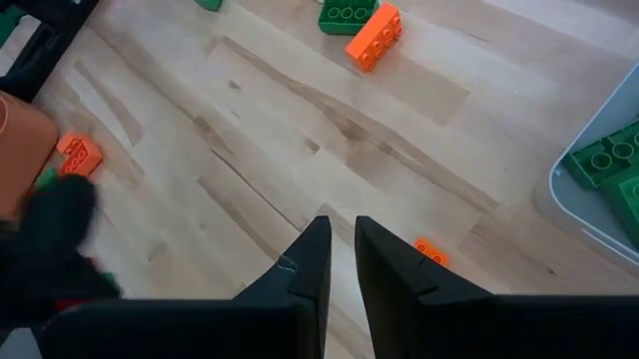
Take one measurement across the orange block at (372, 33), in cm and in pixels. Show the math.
Physical size: about 3.5 cm
Edge pixels: (364, 26), (388, 47)
Size in the image = sqrt((388 - 364)^2 + (47 - 26)^2) = 32 px
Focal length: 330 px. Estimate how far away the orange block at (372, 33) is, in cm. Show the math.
Distance from the camera = focal length * physical size / size in the image = 330 * 3.5 / 32 = 36.1 cm
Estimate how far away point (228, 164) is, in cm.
40.4
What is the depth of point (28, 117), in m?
0.487
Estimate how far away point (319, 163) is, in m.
0.360
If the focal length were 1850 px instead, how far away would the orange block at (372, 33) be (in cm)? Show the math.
Distance from the camera = focal length * physical size / size in the image = 1850 * 3.5 / 32 = 202.3 cm
